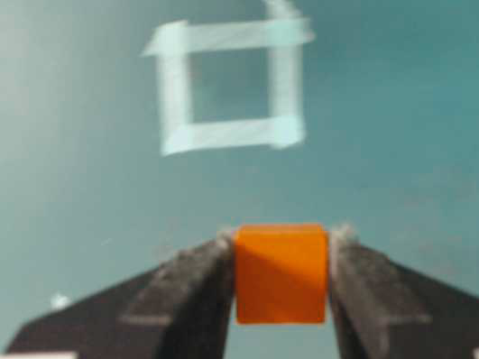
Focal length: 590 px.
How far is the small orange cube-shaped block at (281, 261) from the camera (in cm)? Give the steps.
Physical size ~ 2.6 cm
Edges: (281, 225), (282, 323)
Size in pixels = sqrt((282 - 281)**2 + (323 - 225)**2) = 98 px
Depth = focal length * physical size / size in pixels = 590 * 2.6 / 98 = 15.7 cm
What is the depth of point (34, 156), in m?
0.282
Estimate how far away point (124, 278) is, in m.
0.288
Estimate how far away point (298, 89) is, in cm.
28.2
